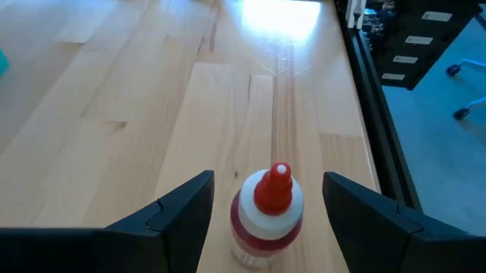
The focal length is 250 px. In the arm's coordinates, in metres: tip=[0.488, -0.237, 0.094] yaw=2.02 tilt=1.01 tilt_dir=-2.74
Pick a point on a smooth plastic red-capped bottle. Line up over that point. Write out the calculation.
Smooth plastic red-capped bottle: at (267, 205)
Where the gripper would land: (268, 181)
Offset right in the image ~ -0.001 m
Offset up in the image ~ -0.014 m
Image right, in the arm's axes = (cos(yaw), sin(yaw)) = (cos(2.02), sin(2.02)) = (-0.434, 0.901)
Image up, in the arm's axes = (-sin(yaw), cos(yaw)) = (-0.901, -0.434)
Move = offset right * image right + offset up * image up = -0.001 * (-0.434, 0.901) + (-0.014) * (-0.901, -0.434) = (0.013, 0.005) m
Target = tip + move = (0.488, -0.237) + (0.013, 0.005) = (0.501, -0.232) m
Distance to move = sqrt(0.013**2 + 0.005**2) = 0.014 m
Lined up to begin with (within 0.02 m)? 0.014 < 0.02, so yes
